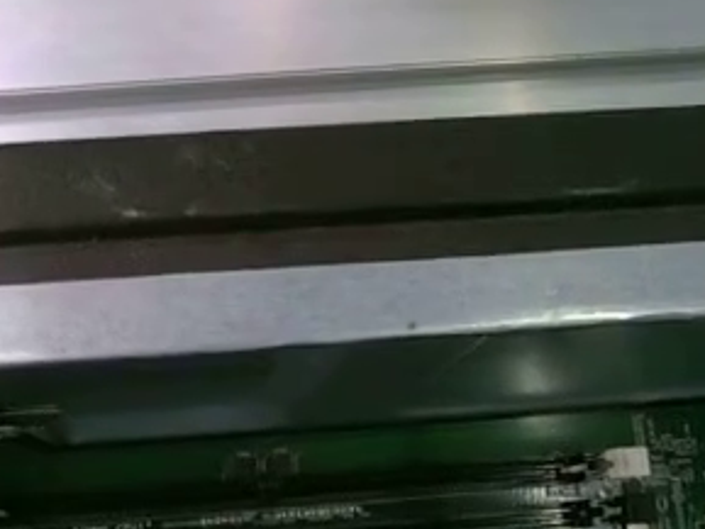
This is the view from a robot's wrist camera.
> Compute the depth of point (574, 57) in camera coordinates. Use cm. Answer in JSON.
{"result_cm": 28.6}
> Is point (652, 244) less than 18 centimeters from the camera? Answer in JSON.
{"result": true}
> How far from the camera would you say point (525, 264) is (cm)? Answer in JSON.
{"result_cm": 8.3}
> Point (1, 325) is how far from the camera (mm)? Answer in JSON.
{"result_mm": 75}
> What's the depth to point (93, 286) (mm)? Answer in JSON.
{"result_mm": 77}
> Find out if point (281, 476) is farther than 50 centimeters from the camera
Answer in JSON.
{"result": false}
